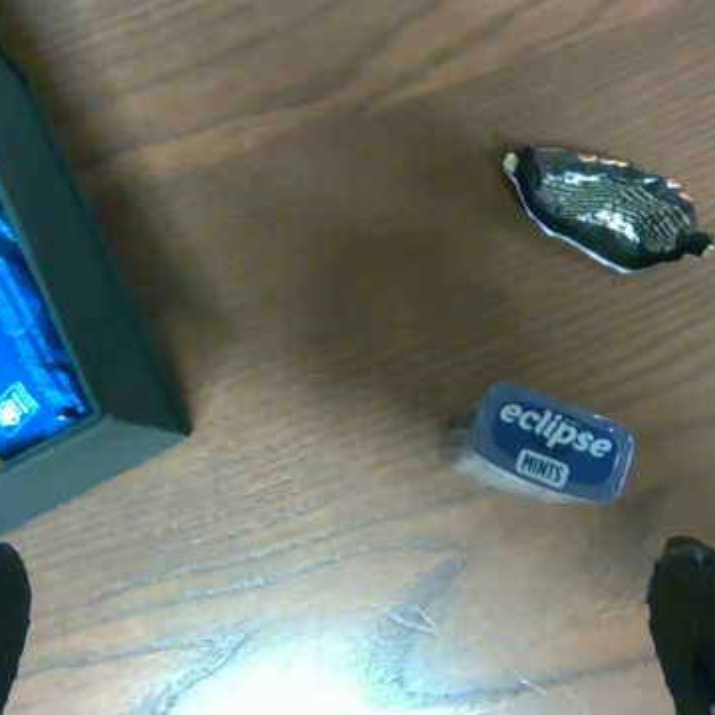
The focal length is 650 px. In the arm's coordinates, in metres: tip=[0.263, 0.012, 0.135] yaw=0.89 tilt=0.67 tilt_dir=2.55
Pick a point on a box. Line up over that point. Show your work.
Box: pixel (134, 426)
Spot straight below the gripper: (363, 542)
Offset right in the image ≈ -0.067 m
Offset up in the image ≈ 0.036 m
Image right, in the arm's axes = (cos(yaw), sin(yaw)) = (cos(0.89), sin(0.89)) = (0.629, 0.777)
Image up, in the arm's axes = (-sin(yaw), cos(yaw)) = (-0.777, 0.629)
Move = offset right · image right + offset up · image up = -0.067 · (0.629, 0.777) + 0.036 · (-0.777, 0.629) = (-0.070, -0.029) m
Goal = tip + move = (0.263, 0.012) + (-0.070, -0.029) = (0.193, -0.017) m
Distance to move = √((-0.070)² + (-0.029)²) = 0.076 m
Lined up to begin with (within 0.02 m)? 0.076 ≥ 0.02, so no
